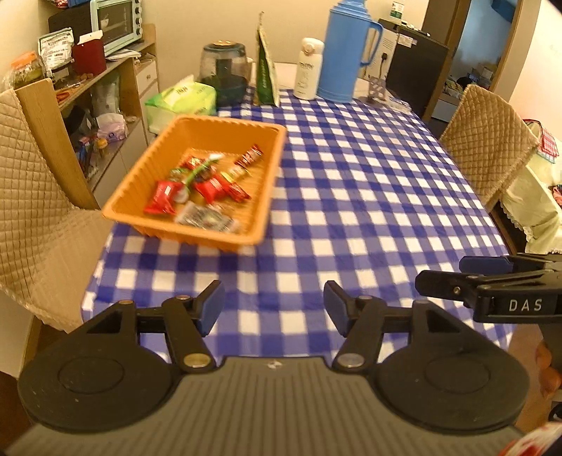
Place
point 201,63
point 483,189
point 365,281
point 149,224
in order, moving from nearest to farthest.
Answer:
1. point 149,224
2. point 365,281
3. point 201,63
4. point 483,189

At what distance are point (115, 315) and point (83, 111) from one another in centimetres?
130.2

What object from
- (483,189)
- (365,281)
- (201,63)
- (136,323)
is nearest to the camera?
(136,323)

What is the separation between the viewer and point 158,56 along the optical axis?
3.837 feet

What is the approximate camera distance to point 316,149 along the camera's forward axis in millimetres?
533

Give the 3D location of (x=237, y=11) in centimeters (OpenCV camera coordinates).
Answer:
(-19.0, -108.5, 101.8)

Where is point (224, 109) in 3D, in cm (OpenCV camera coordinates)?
(-12.4, -28.1, 60.7)

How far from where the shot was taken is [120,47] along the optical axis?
873 mm

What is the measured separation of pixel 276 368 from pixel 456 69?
4707 mm

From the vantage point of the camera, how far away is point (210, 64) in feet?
1.751

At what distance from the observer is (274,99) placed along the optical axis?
633 mm

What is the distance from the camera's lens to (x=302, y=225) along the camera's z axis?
1.298ft

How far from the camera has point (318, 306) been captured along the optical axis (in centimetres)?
31.2

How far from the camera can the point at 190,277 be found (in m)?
0.318

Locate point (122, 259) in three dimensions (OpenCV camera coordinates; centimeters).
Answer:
(-21.2, 5.2, 31.9)

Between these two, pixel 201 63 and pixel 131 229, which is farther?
pixel 201 63

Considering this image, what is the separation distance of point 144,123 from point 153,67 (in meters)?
0.348

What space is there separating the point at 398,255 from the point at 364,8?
66.9 cm

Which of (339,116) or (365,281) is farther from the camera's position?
(339,116)

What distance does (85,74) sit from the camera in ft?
2.171

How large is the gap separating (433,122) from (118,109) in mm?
3307

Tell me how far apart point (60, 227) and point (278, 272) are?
0.841 metres

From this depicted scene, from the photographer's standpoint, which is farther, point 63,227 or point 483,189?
point 483,189
